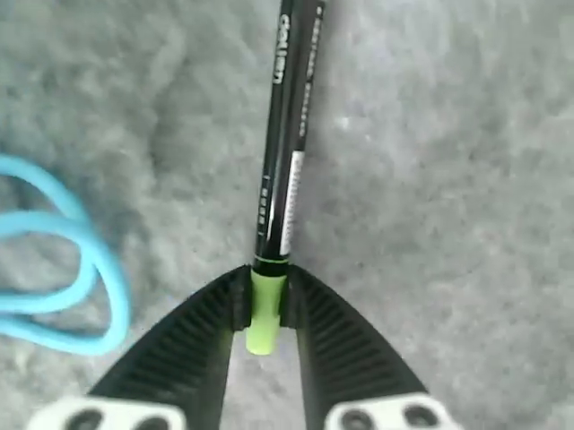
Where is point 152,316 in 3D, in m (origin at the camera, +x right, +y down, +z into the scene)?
(-0.047, 0.033, 0.132)

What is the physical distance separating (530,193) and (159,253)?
0.370 feet

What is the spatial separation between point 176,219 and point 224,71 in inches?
1.79

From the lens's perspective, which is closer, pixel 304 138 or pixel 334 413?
pixel 334 413

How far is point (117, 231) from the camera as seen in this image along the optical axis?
125 millimetres

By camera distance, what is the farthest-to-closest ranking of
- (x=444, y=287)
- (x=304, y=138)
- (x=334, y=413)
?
(x=444, y=287) > (x=304, y=138) > (x=334, y=413)

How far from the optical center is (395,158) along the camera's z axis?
0.117 meters

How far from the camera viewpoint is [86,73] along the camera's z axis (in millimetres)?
112

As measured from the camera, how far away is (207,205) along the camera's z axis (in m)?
0.122

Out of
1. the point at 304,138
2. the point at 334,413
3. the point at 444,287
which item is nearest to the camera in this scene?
the point at 334,413

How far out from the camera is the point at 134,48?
0.363ft

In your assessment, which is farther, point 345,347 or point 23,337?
point 23,337

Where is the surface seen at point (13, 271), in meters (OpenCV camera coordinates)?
(-0.090, 0.018, 0.129)

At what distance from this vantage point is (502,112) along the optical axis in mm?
113

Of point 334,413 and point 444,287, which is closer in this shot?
point 334,413

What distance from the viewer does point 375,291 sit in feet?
0.419

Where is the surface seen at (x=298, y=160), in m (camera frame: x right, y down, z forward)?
(0.001, -0.014, 0.106)

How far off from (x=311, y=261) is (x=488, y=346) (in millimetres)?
64

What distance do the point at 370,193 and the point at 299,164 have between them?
0.083 ft

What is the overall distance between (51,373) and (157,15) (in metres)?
0.122

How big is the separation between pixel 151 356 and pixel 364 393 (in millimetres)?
46

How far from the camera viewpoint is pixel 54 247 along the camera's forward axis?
0.416ft

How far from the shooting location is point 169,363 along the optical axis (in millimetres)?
88
